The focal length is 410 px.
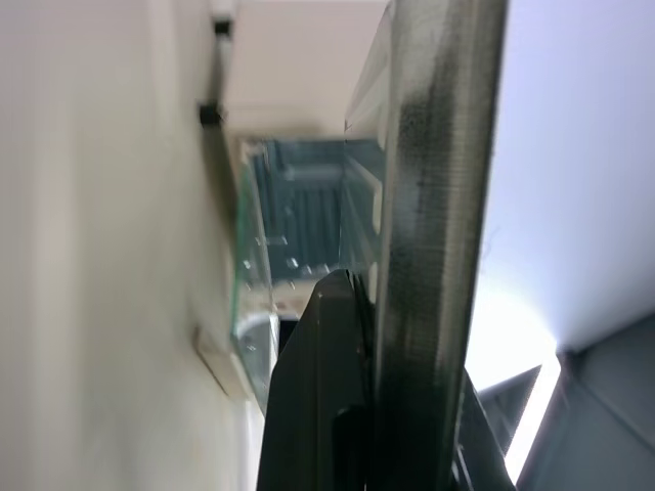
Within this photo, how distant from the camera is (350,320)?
66 millimetres

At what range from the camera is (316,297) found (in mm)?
72

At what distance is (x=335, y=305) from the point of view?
69 mm

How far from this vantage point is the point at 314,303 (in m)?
0.071

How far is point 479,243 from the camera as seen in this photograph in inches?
2.31
